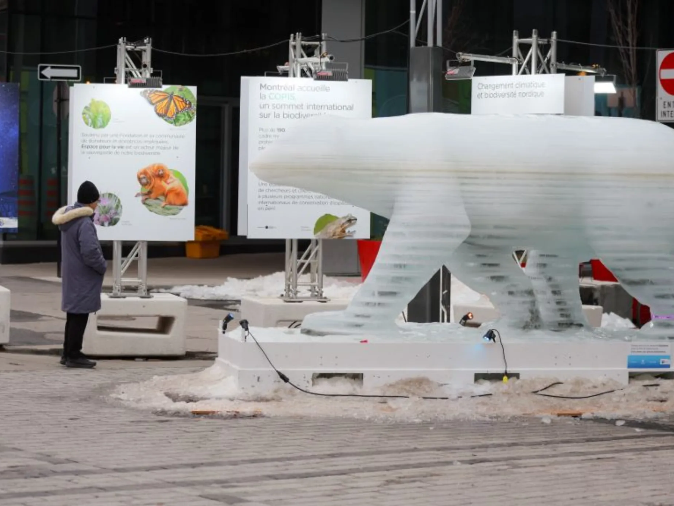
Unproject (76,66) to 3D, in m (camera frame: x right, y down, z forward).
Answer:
(-3.39, -2.42, 17.95)

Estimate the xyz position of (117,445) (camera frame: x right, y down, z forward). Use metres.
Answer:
(-1.40, 1.23, 8.83)

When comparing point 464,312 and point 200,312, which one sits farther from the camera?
point 200,312

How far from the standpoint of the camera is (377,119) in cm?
1149

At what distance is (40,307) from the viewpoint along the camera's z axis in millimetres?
18876

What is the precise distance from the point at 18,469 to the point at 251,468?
4.42 ft

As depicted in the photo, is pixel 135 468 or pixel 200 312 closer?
pixel 135 468

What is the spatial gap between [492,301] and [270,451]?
3.75 metres

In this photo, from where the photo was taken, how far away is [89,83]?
1480cm

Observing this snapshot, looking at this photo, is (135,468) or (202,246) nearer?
(135,468)

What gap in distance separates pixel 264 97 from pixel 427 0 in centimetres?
212

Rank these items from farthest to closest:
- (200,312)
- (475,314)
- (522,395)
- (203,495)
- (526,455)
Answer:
(200,312) > (475,314) > (522,395) > (526,455) > (203,495)

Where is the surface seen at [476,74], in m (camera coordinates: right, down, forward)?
(2.98, -3.82, 29.66)

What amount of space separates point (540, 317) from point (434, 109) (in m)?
2.77

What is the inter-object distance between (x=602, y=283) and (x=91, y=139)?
7090 mm

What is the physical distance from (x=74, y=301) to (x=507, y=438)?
5.03 metres

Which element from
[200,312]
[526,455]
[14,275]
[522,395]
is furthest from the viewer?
[14,275]

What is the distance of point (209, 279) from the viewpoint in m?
24.5

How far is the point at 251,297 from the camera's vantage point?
15794 millimetres

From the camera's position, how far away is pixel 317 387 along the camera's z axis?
425 inches

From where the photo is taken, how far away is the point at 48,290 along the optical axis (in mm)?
21418

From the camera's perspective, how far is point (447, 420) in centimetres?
1021

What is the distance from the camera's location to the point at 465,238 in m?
11.1
